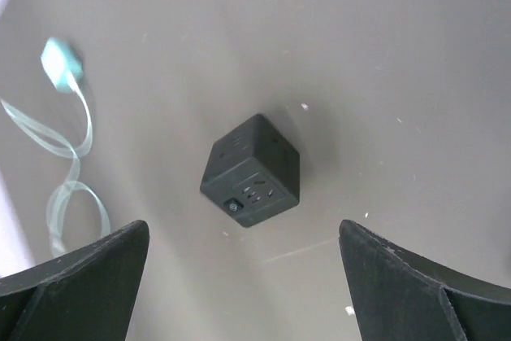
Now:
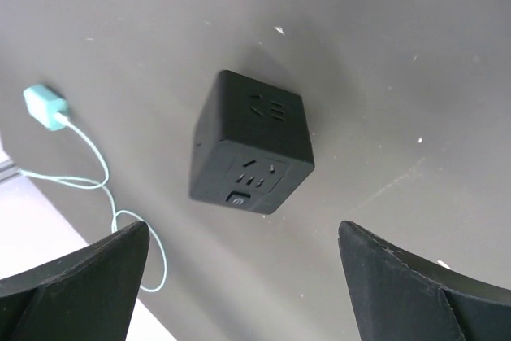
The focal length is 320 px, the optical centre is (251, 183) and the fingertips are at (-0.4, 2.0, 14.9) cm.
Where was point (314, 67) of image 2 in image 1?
[317, 140]
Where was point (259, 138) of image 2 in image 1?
[274, 168]
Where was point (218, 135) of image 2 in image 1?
[252, 152]
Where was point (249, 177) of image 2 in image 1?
[251, 192]
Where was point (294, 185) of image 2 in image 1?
[275, 213]
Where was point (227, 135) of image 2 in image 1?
[256, 155]
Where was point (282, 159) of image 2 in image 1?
[283, 189]
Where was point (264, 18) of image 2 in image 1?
[297, 94]
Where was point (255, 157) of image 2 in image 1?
[266, 180]
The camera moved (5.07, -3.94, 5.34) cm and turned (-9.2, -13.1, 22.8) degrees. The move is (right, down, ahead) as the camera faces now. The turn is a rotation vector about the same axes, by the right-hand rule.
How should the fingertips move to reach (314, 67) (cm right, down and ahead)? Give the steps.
In image 1: (317, 140)
Lens distortion: small
With the camera's turn undone = (317, 140) rotated by (9.2, 13.1, -22.8) degrees = (365, 41)
Disparity in x = 365 - 314 = 51 px
Pixels from centre = 365 - 251 = 114 px
Depth = (focal length × move right - pixels from centre × move ahead) / disparity = (320 × 5.07 - 114 × 5.34) / 51 = (1622.4 - 608.76) / 51 = 1013.64 / 51 = 19.9 cm
Right of the camera = (x - centre x) × depth / focal length = (314 - 251) × 19.9 / 320 = 3.9 cm
Down from the camera = (y - centre y) × depth / focal length = (67 - 183) × 19.9 / 320 = -7.2 cm
From the fingertips = (right, down, depth) - fingertips = (3.9, -7.2, 19.9) - (-0.4, 2.0, 14.9) = (4.3, -9.2, 5.0) cm
Is that point where the fingertips would close? no
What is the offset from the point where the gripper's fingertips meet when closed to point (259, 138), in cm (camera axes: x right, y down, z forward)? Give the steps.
In image 1: (274, 168)
Lens distortion: small
With the camera's turn undone = (274, 168) rotated by (9.2, 13.1, -22.8) degrees = (331, 92)
Disparity in x = 331 - 259 = 72 px
Pixels from centre = 331 - 251 = 80 px
Depth = (focal length × move right - pixels from centre × move ahead) / disparity = (320 × 5.07 - 80 × 5.34) / 72 = (1622.4 - 427.2) / 72 = 1195.2 / 72 = 16.6 cm
Right of the camera = (x - centre x) × depth / focal length = (259 - 251) × 16.6 / 320 = 0.4 cm
Down from the camera = (y - centre y) × depth / focal length = (138 - 183) × 16.6 / 320 = -2.3 cm
From the fingertips = (right, down, depth) - fingertips = (0.4, -2.3, 16.6) - (-0.4, 2.0, 14.9) = (0.8, -4.3, 1.7) cm
Is that point where the fingertips would close? no
